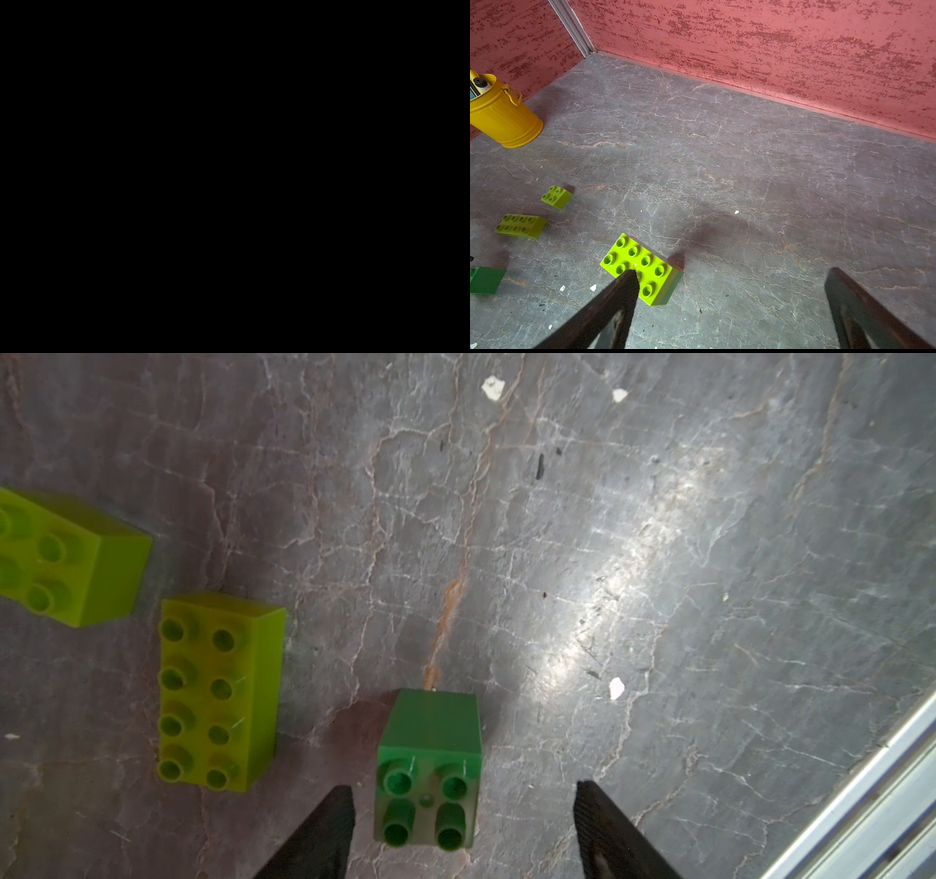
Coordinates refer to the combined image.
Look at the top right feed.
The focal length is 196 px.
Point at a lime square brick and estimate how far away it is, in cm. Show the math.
Pixel: (557, 195)
Opposite edges: (547, 192), (566, 202)
Size in pixels = sqrt((566 - 547)**2 + (202 - 192)**2) = 21 px
Actual size ~ 3.9 cm
Distance from the camera = focal length * actual size / size in pixels = 196 * 3.9 / 21 = 36.4 cm
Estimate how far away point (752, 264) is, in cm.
29.7
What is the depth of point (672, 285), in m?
0.192
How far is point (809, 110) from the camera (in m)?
0.454
